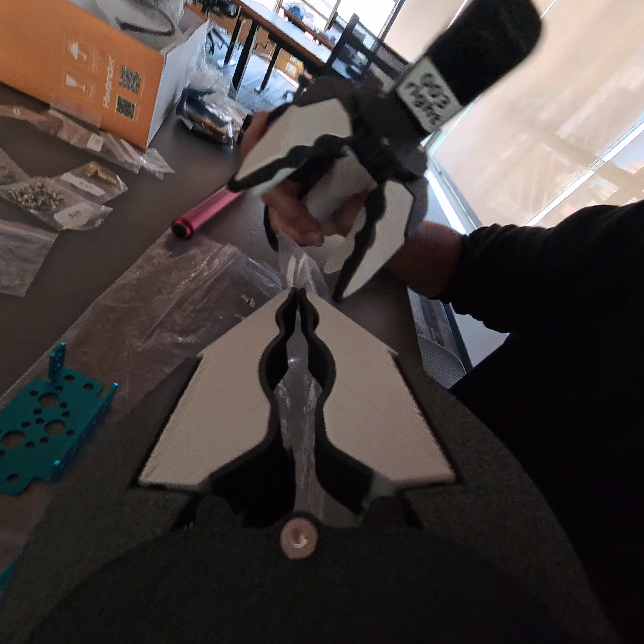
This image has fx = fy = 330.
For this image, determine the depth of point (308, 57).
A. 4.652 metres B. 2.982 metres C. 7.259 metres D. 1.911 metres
D. 1.911 metres

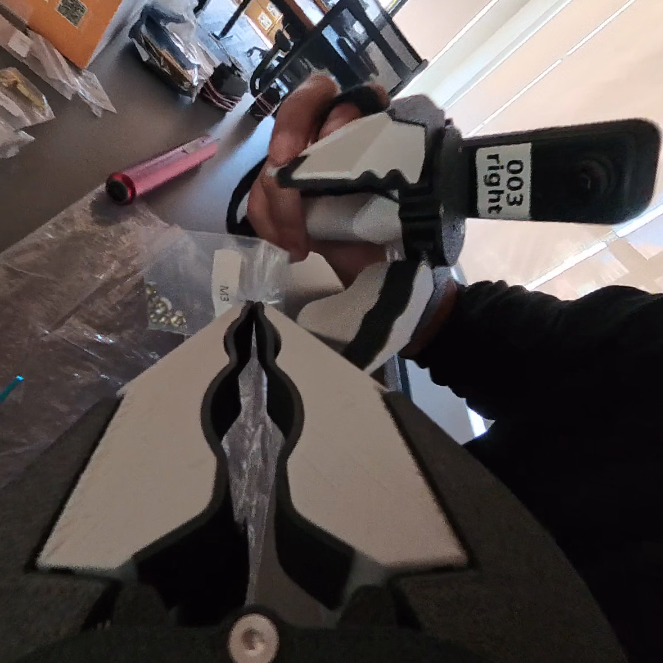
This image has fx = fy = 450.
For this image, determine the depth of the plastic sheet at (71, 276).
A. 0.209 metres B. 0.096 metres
A. 0.209 metres

